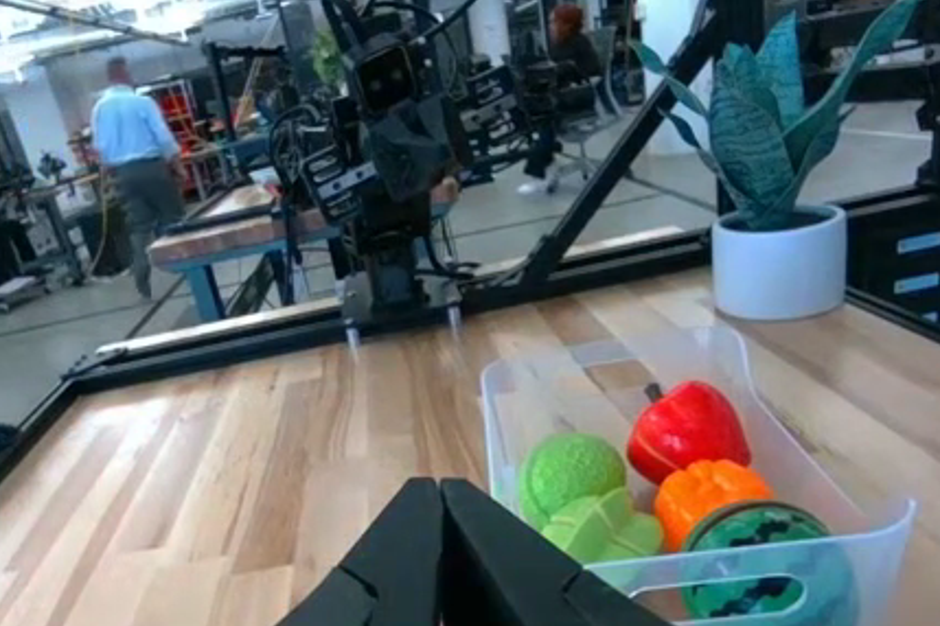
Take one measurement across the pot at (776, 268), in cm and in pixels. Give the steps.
Real span ≈ 7.0 cm
Opposite edges: (780, 230), (780, 318)
Span in pixels = 318 - 230 = 88 px
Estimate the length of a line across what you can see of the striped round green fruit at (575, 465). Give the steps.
Real span ≈ 5.4 cm
Opposite edges: (519, 496), (612, 446)
Span in pixels = sqrt((612 - 519)^2 + (496 - 446)^2) = 106 px
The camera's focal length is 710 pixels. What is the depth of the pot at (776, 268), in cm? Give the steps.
Distance = focal length * real span / span in pixels = 710 * 7.0 / 88 = 56.5 cm
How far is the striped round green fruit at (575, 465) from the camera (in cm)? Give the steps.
Distance = focal length * real span / span in pixels = 710 * 5.4 / 106 = 36.2 cm
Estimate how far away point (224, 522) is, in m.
0.472
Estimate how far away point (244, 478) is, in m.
0.521
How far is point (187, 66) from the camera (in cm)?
435.2
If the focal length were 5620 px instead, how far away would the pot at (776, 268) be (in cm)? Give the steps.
Distance = focal length * real span / span in pixels = 5620 * 7.0 / 88 = 447.0 cm
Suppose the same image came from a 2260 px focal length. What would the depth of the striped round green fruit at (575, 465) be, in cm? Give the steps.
Distance = focal length * real span / span in pixels = 2260 * 5.4 / 106 = 115.1 cm
